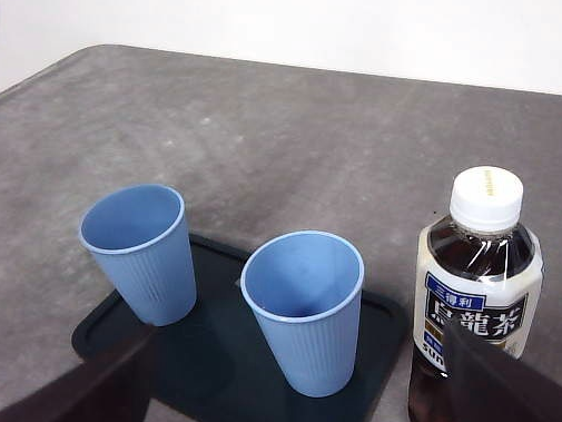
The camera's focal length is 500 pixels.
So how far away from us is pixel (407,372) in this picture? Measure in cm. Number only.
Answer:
38.6
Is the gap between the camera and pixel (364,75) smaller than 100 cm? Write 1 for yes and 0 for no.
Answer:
1
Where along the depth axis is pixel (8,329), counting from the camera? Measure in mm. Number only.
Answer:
474
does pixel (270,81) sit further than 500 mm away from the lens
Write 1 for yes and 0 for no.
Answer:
1
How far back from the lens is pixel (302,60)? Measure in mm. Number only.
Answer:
827
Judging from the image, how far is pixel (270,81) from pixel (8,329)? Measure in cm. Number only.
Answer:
51.1
